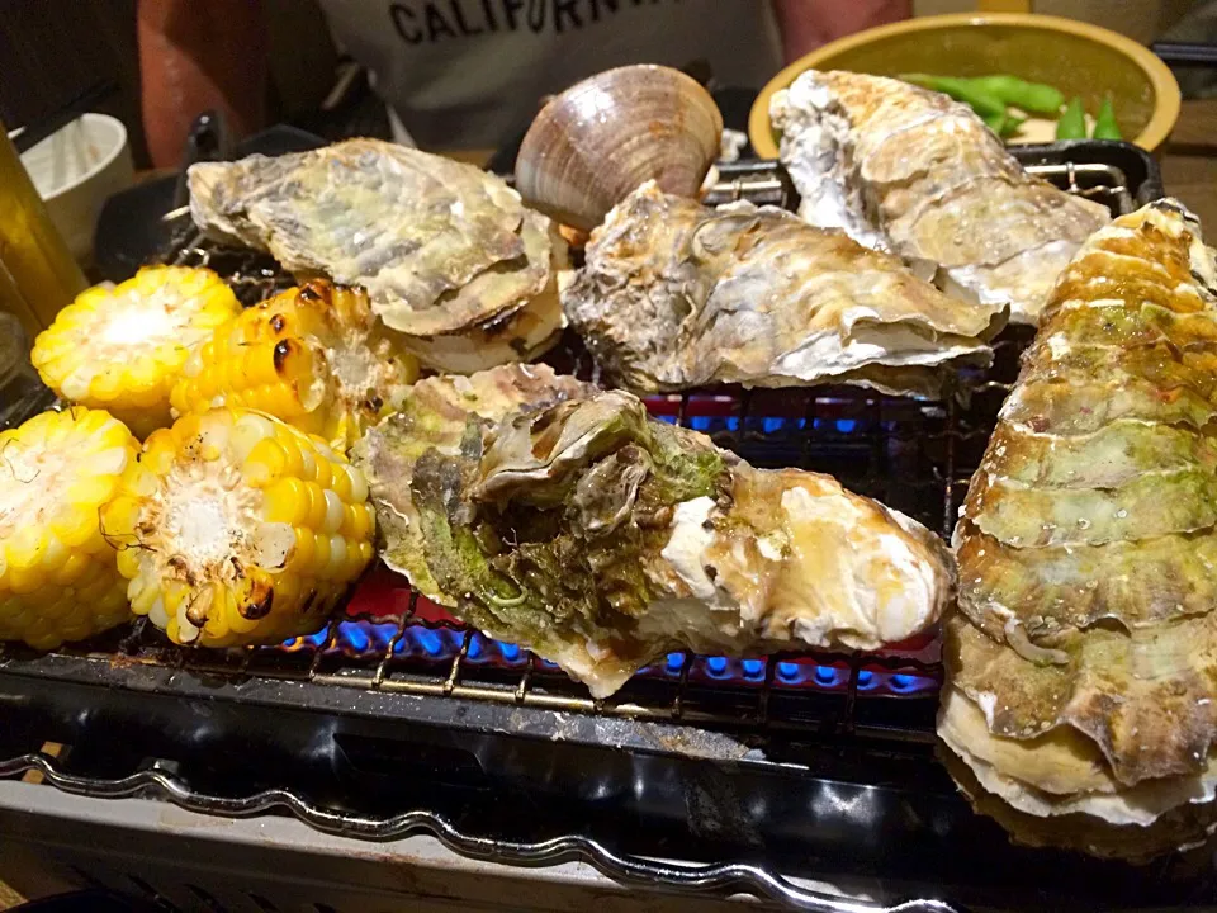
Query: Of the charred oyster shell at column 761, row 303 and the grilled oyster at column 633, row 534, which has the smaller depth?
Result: Closer: the grilled oyster
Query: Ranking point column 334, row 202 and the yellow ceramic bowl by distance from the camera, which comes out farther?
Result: The yellow ceramic bowl, I'd say.
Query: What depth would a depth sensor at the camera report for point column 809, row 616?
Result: Roughly 10in.
